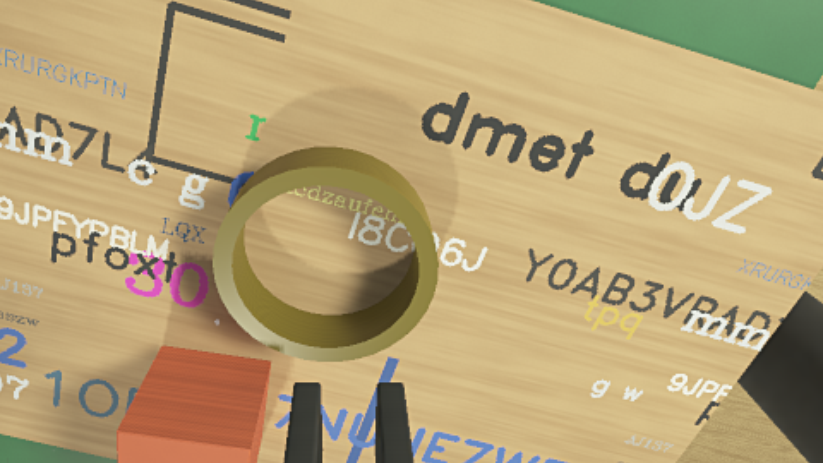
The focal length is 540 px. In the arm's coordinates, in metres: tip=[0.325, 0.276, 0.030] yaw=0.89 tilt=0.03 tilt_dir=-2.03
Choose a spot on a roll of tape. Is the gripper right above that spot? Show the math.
Roll of tape: pixel (321, 328)
Where the gripper would land: (357, 187)
Gap right in the picture ≈ -0.015 m
Gap up in the picture ≈ -0.065 m
Picture right, in the arm's axes = (cos(yaw), sin(yaw)) = (cos(0.89), sin(0.89)) = (0.629, 0.777)
Picture up, in the arm's axes = (-sin(yaw), cos(yaw)) = (-0.777, 0.629)
Move = gap right × picture right + gap up × picture up = -0.015 × (0.629, 0.777) + (-0.065) × (-0.777, 0.629) = (0.041, -0.053) m
Goal = tip + move = (0.325, 0.276) + (0.041, -0.053) = (0.366, 0.223) m
Distance to move = √(0.041² + (-0.053)²) = 0.067 m
Lined up (within 0.02 m)? 0.067 ≥ 0.02, so no
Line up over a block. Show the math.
Block: pixel (192, 441)
Where the gripper would land: (357, 187)
Gap right in the picture ≈ -0.064 m
Gap up in the picture ≈ -0.089 m
Picture right, in the arm's axes = (cos(yaw), sin(yaw)) = (cos(0.89), sin(0.89)) = (0.629, 0.777)
Picture up, in the arm's axes = (-sin(yaw), cos(yaw)) = (-0.777, 0.629)
Move = gap right × picture right + gap up × picture up = -0.064 × (0.629, 0.777) + (-0.089) × (-0.777, 0.629) = (0.029, -0.106) m
Goal = tip + move = (0.325, 0.276) + (0.029, -0.106) = (0.354, 0.170) m
Distance to move = √(0.029² + (-0.106)²) = 0.110 m
Lined up before moving (within 0.02 m)? 0.110 ≥ 0.02, so no
